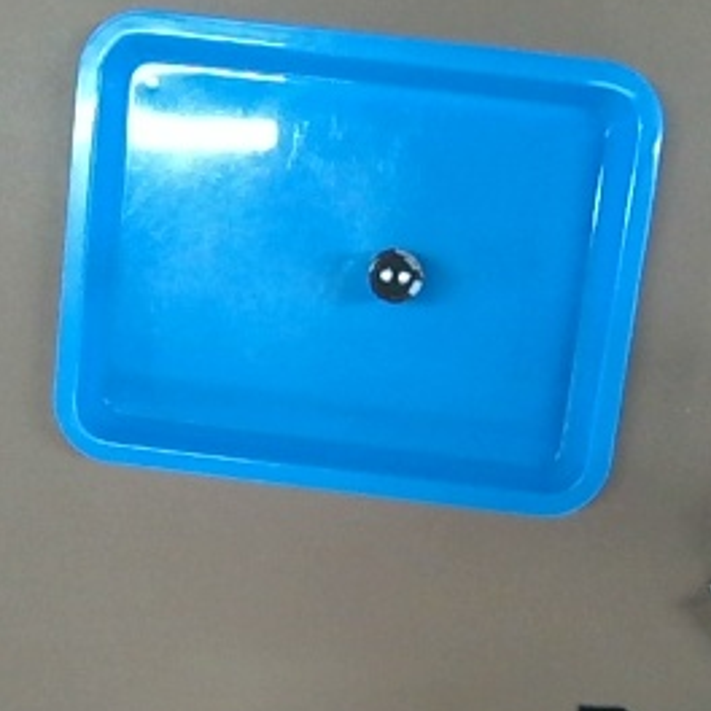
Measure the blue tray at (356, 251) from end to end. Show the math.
Real size ~ 33.0 cm
Endpoints: (69, 229), (633, 295)
Size in pixels = sqrt((633 - 69)**2 + (295 - 229)**2) = 568 px
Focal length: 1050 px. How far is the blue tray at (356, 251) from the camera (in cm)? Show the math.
Depth = focal length * real size / size in pixels = 1050 * 33.0 / 568 = 61.0 cm
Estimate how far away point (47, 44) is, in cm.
62.0
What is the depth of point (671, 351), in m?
0.64
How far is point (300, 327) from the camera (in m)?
0.64
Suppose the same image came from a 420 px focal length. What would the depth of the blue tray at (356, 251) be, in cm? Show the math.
Depth = focal length * real size / size in pixels = 420 * 33.0 / 568 = 24.4 cm
